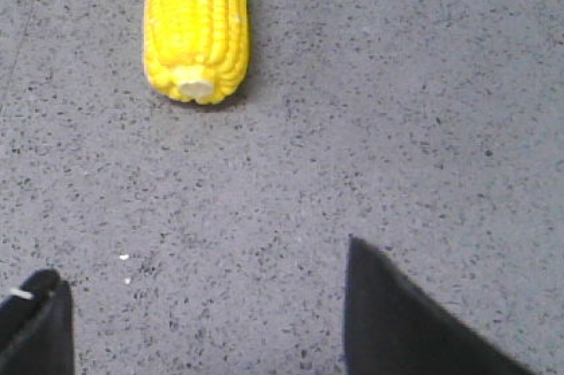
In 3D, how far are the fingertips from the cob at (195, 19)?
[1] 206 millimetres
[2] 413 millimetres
1
